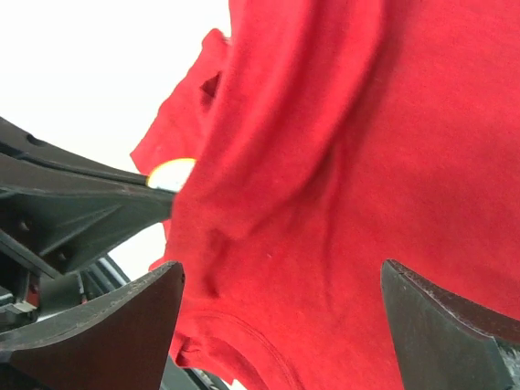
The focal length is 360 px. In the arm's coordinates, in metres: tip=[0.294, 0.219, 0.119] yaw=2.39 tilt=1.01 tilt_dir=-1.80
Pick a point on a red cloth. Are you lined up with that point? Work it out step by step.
Red cloth: pixel (362, 132)
Spot straight below the gripper: (383, 244)
Error right in the picture ~ -0.012 m
Error up in the picture ~ 0.072 m
Picture right, in the arm's axes = (cos(yaw), sin(yaw)) = (cos(2.39), sin(2.39)) = (-0.731, 0.683)
Picture up, in the arm's axes = (-sin(yaw), cos(yaw)) = (-0.683, -0.731)
Move = error right * picture right + error up * picture up = -0.012 * (-0.731, 0.683) + 0.072 * (-0.683, -0.731) = (-0.040, -0.061) m
Target = tip + move = (0.294, 0.219) + (-0.040, -0.061) = (0.254, 0.158) m
Distance to move = sqrt((-0.040)**2 + (-0.061)**2) = 0.073 m
Lined up (within 0.02 m)? 0.073 >= 0.02, so no
